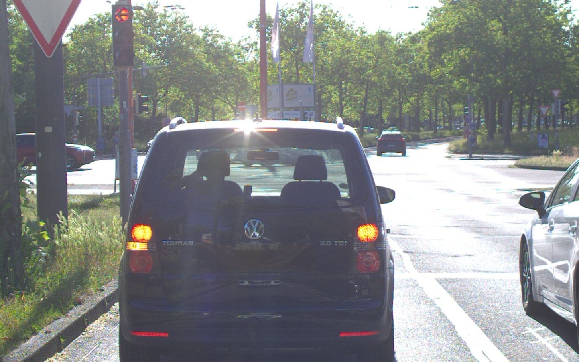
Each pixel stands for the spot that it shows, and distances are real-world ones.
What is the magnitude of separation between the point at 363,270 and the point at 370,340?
1.36 feet

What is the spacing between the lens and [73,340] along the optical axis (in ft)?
32.2

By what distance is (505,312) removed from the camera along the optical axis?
12.1 metres

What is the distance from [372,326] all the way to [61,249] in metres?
5.67

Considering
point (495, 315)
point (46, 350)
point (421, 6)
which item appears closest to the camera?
point (46, 350)

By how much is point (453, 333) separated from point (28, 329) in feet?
10.7

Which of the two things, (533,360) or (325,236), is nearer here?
(325,236)

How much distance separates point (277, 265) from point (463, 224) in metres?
16.8

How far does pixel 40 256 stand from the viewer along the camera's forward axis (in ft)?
41.7

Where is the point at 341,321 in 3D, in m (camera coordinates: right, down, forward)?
(0.30, 0.81, 7.99)

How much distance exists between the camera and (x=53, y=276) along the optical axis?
1282cm

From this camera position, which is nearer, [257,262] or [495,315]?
[257,262]

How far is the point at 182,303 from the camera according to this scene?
8.01m

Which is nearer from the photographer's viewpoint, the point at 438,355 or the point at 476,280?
the point at 438,355

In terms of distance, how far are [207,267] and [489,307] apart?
4.86 m

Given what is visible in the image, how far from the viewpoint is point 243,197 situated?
384 inches

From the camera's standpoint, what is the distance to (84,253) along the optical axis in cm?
1422

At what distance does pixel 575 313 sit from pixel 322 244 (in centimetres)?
290

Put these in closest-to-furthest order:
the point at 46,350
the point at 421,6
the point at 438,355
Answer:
the point at 46,350 → the point at 438,355 → the point at 421,6

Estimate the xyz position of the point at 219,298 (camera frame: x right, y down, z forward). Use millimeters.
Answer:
(-407, 682, 7995)

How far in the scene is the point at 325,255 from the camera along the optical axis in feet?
26.1

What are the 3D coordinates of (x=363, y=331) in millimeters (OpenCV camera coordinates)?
(432, 873, 8021)

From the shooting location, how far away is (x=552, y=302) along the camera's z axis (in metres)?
11.2
